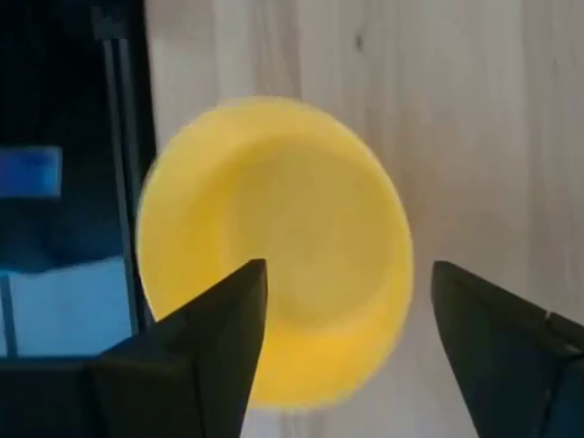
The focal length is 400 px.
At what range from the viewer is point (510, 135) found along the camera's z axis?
0.429 feet

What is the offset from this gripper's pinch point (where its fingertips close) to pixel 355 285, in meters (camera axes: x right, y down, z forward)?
(0.005, 0.005, 0.028)

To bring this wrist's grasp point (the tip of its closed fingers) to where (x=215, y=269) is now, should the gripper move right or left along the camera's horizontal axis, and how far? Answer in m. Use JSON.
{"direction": "left", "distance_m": 0.045}

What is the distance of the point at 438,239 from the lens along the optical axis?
14.2cm

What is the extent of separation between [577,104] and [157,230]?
143mm

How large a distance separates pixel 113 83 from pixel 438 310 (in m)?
0.18

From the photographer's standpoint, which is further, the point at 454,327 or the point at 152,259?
the point at 152,259

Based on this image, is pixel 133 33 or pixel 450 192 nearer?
pixel 450 192

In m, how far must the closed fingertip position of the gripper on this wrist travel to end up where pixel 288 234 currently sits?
0.04

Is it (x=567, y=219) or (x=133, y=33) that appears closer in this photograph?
(x=567, y=219)

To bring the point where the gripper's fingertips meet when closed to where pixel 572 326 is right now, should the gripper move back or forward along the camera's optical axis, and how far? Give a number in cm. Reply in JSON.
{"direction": "back", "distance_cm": 4.2}

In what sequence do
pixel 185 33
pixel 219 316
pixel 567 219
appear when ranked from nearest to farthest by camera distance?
pixel 219 316, pixel 567 219, pixel 185 33

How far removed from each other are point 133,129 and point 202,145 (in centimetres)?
8.7

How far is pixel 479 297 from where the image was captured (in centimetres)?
7.9

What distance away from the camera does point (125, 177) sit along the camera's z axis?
0.655ft

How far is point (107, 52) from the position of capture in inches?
7.82

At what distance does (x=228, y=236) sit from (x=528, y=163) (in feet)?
0.35

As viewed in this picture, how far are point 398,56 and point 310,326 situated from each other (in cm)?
10.5

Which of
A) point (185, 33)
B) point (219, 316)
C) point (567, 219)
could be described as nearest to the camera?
point (219, 316)

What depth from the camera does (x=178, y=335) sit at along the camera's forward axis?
6.4 cm

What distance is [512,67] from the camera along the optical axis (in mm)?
130

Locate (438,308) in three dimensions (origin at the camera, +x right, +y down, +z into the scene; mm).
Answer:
(38, 23, 100)

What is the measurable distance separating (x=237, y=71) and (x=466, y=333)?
142 millimetres

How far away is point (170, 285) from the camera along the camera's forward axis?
137 mm

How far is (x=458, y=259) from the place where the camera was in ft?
0.46

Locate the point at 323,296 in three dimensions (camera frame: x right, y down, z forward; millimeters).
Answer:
(11, 28, 141)

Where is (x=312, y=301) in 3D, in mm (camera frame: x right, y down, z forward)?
(7, 29, 142)
